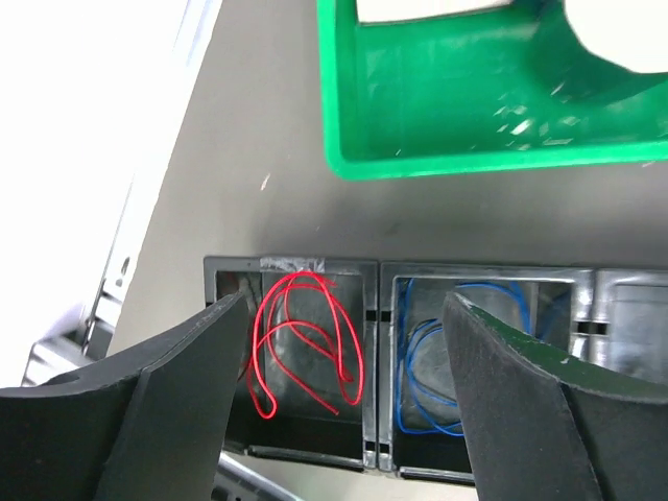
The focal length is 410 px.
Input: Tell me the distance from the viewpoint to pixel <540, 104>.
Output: Close to 11.3in.
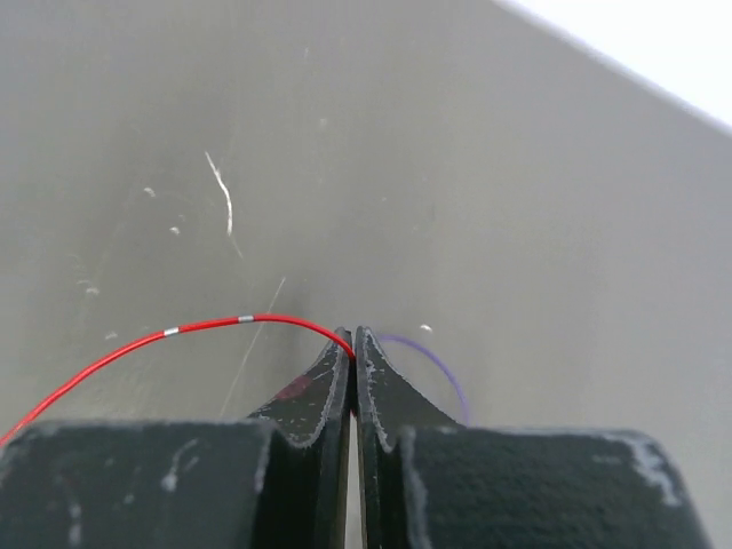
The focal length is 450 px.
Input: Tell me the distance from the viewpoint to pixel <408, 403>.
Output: Close to 3.4in.
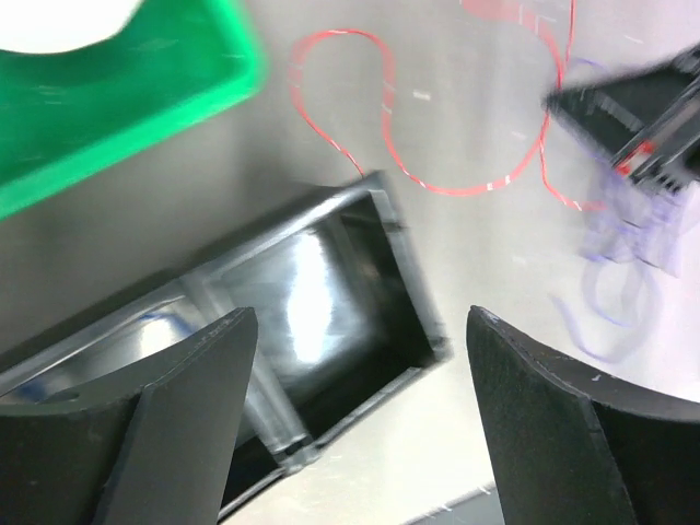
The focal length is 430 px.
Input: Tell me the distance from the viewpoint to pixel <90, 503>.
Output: Close to 2.5in.
